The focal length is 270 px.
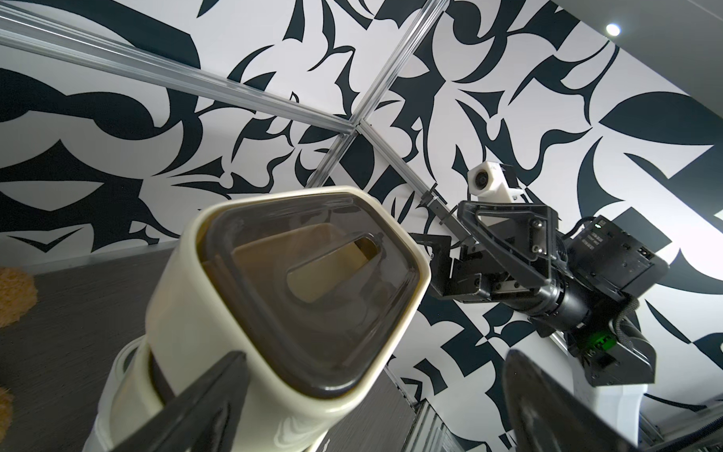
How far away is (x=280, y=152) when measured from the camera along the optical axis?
0.761 metres

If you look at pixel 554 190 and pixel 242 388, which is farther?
pixel 554 190

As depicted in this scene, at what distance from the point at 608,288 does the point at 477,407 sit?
0.692 meters

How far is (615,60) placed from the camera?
53.2cm

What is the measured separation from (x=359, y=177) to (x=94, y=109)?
24.48 inches

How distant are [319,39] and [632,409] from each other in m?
0.734

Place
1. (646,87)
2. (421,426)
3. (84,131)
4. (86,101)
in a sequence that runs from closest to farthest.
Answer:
(86,101), (84,131), (646,87), (421,426)

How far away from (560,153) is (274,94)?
26.39 inches

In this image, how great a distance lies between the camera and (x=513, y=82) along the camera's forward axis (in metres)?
0.630

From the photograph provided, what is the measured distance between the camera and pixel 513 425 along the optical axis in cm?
9.0

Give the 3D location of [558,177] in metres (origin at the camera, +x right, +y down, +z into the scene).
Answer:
(0.467, -0.109, 0.610)

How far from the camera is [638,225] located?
1.804ft

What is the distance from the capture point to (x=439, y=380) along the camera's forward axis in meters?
0.830

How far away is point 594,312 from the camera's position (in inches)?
10.69

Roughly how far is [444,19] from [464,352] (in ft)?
2.863

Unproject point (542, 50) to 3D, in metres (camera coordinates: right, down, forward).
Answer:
(0.423, -0.384, 0.593)

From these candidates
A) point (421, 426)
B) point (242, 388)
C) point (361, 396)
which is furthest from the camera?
point (421, 426)

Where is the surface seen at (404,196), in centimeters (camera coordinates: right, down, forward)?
(13.4, -8.5, 81.2)

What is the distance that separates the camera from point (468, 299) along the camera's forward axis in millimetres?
269

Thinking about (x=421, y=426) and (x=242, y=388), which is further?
(x=421, y=426)

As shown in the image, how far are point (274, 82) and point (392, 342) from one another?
0.582 m

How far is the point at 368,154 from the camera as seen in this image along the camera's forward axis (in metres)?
0.856

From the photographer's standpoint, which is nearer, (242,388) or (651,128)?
(242,388)
